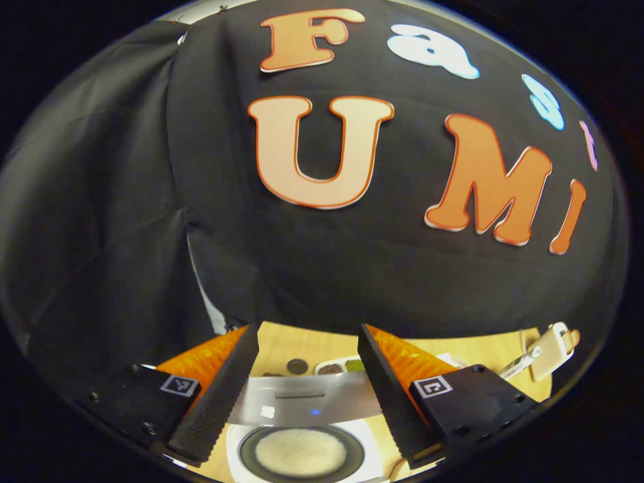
I'm trying to figure out if the spot at (x=198, y=340) or the spot at (x=451, y=190) is closer to the camera. Which?
Answer:
The spot at (x=451, y=190)
which is nearer, the spot at (x=263, y=85) or the spot at (x=192, y=141)
Answer:
The spot at (x=263, y=85)
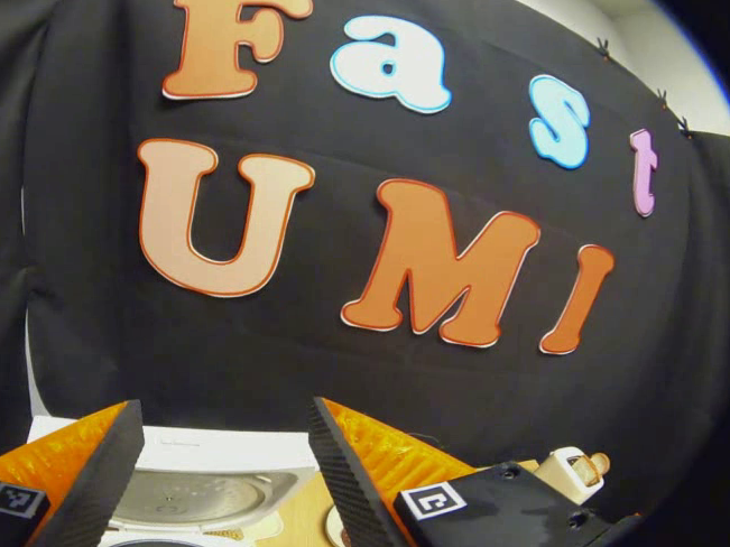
I'm trying to figure out if the spot at (x=381, y=47) or the spot at (x=478, y=433) is closer to the camera. Which?
Answer:
The spot at (x=381, y=47)
which is nearer, the spot at (x=86, y=395) or the spot at (x=85, y=269)
Answer:
The spot at (x=85, y=269)
